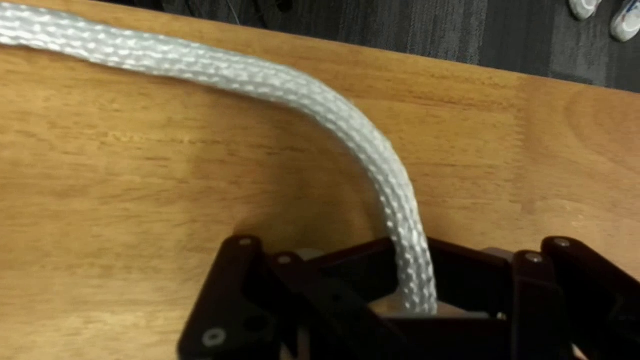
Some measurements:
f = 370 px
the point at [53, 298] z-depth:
13.0cm
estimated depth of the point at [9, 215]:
12.9cm
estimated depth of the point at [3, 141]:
12.9cm
